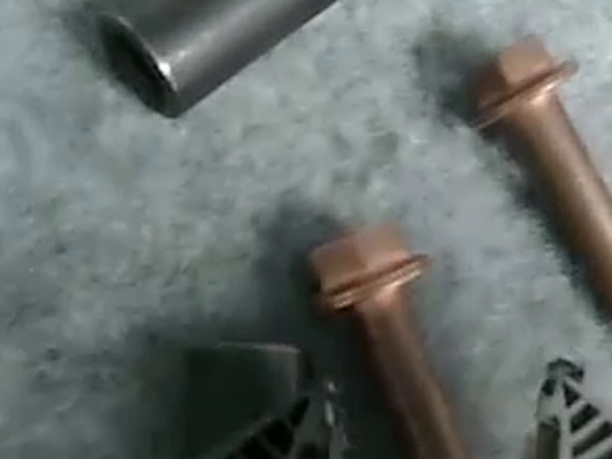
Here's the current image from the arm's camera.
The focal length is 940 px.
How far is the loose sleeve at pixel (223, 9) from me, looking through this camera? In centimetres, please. The camera is 14 centimetres from the loose sleeve at pixel (223, 9).
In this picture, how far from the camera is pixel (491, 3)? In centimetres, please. About 17 centimetres from the camera.
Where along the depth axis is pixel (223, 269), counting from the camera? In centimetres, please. It's about 15 centimetres away.
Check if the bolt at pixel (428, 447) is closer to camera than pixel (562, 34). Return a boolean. true
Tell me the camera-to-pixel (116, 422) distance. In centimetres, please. It's 14 centimetres away.
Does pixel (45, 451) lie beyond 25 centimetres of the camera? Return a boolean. false
